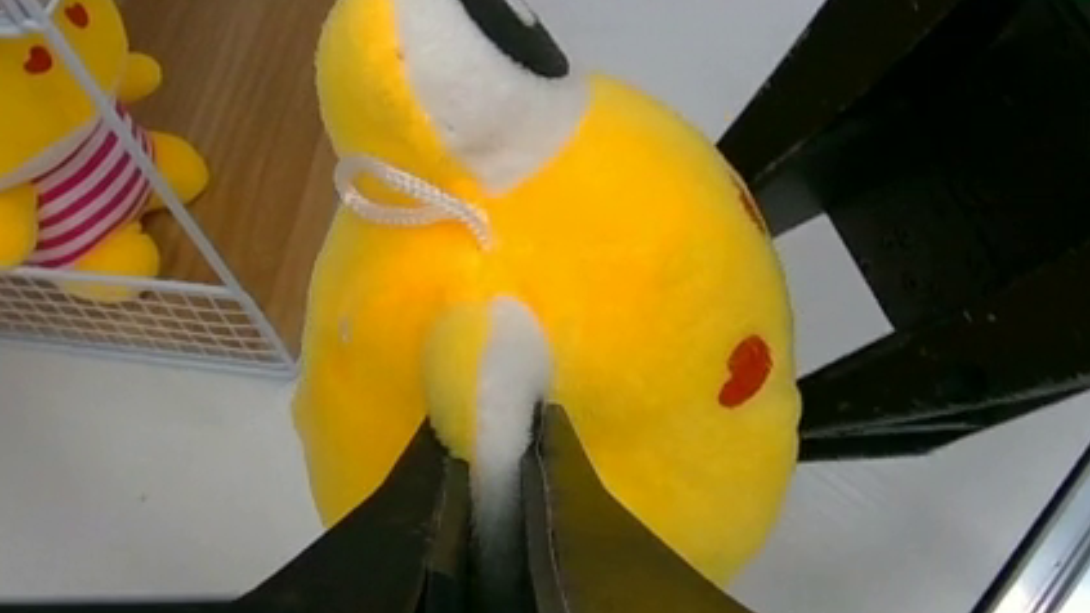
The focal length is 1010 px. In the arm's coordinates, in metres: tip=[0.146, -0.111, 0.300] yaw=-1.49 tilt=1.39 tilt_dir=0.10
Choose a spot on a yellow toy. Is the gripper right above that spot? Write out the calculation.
Yellow toy: pixel (542, 238)
Spot straight below the gripper: (496, 432)
Offset right in the picture ≈ 0.010 m
Offset up in the picture ≈ 0.018 m
Picture right, in the arm's axes = (cos(yaw), sin(yaw)) = (cos(-1.49), sin(-1.49)) = (0.081, -0.997)
Picture up, in the arm's axes = (-sin(yaw), cos(yaw)) = (0.997, 0.081)
Move = offset right · picture right + offset up · picture up = 0.010 · (0.081, -0.997) + 0.018 · (0.997, 0.081) = (0.019, -0.009) m
New position = tip + move = (0.146, -0.111) + (0.019, -0.009) = (0.165, -0.120) m
Distance to move = √(0.019² + (-0.009)²) = 0.021 m
Lined up (within 0.02 m)? 0.021 ≥ 0.02, so no
